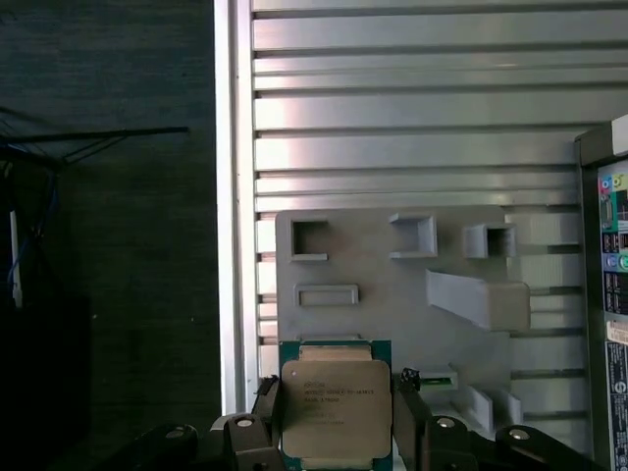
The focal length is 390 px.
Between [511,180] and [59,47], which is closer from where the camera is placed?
[511,180]

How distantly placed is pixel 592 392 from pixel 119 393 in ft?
4.137

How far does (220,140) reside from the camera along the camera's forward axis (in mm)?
377

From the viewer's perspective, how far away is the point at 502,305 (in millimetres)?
227

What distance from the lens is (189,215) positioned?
1223 mm

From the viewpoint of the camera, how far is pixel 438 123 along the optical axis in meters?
0.376

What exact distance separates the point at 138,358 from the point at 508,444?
4.246 feet

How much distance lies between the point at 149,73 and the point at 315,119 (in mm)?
1098

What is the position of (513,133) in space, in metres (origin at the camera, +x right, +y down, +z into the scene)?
(0.195, -0.104, 0.375)

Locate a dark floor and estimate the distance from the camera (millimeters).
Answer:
(99, 246), 1227 millimeters

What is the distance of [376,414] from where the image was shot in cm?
15.0

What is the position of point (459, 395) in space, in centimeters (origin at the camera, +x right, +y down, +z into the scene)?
(13.8, 14.6, 36.2)

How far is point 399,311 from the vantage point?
0.366 metres

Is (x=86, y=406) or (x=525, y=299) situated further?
(x=86, y=406)

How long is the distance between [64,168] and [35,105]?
23.3 centimetres

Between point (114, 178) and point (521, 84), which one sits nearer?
point (521, 84)

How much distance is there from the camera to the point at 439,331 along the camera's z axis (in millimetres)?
366

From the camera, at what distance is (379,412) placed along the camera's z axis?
0.493 feet
